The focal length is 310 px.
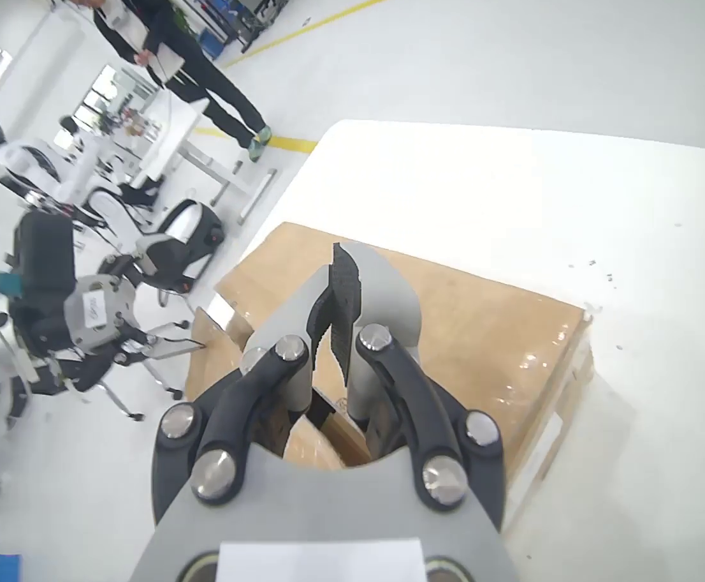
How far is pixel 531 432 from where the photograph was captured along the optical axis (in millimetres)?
153

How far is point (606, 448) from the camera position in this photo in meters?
0.25

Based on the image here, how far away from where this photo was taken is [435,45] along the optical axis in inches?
61.64

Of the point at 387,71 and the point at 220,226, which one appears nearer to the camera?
the point at 387,71

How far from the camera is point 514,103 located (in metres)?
1.14

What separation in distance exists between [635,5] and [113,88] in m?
6.30

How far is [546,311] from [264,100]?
3.50 metres

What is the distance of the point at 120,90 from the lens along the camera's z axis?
4314mm

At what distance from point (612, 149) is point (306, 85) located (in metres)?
2.70

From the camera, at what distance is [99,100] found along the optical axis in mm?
4219

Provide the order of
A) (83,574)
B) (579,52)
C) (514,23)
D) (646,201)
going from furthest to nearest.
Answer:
(83,574)
(514,23)
(579,52)
(646,201)

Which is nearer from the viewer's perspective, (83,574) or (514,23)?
(514,23)

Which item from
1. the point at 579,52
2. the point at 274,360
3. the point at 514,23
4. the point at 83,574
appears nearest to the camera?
the point at 274,360

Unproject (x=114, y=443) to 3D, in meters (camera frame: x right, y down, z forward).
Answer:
(-1.630, 1.047, 2.002)

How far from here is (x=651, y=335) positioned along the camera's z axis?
253 millimetres

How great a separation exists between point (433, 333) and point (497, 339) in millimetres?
37

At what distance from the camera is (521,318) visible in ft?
0.56

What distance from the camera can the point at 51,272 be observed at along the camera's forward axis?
0.668ft

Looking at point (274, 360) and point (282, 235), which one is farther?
point (282, 235)

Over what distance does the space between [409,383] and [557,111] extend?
4.426ft

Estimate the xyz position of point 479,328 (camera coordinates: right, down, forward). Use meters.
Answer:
(0.072, 0.022, 0.181)

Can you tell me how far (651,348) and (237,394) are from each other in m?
0.33

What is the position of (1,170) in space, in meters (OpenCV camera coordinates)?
(-1.728, -0.582, 1.262)
